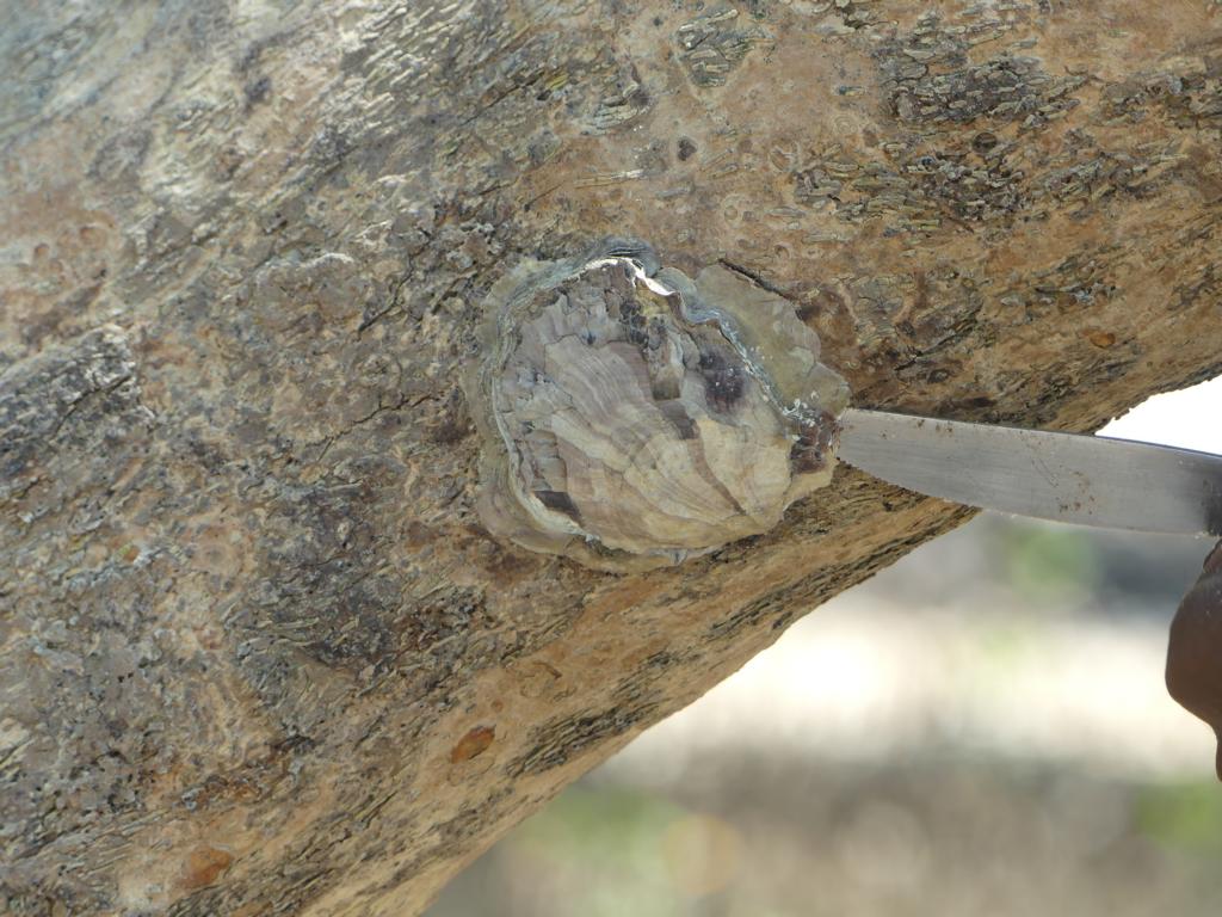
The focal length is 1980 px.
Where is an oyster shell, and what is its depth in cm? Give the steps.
Location: (647, 410)
Edge pixels: (470, 402), (837, 413)
Span in the image = √((837 - 470)² + (413 - 402)²) = 367 px
Real span ≈ 6.2 cm
Depth = focal length × real span / span in the image = 1980 × 6.2 / 367 = 33.4 cm
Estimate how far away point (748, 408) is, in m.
0.332
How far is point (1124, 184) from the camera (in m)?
0.342
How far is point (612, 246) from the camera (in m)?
0.341
